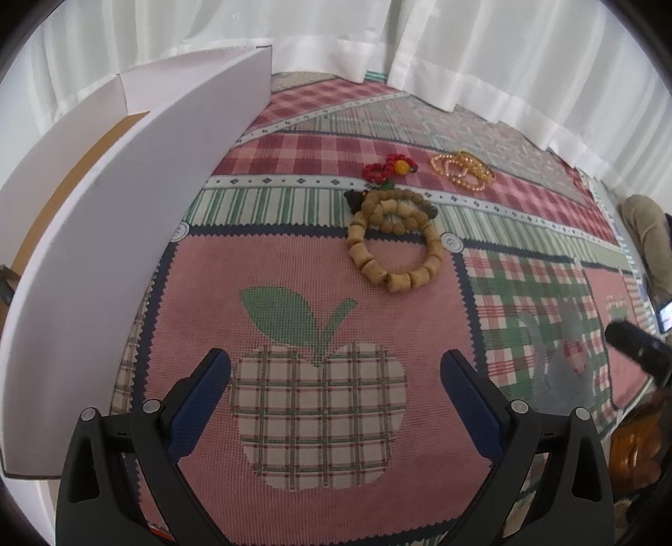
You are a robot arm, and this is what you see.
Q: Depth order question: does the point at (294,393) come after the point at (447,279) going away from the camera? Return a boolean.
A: False
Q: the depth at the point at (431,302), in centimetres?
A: About 18.9 cm from the camera.
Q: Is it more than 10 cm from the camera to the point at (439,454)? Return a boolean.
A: True
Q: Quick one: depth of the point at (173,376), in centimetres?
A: 13.8 cm.
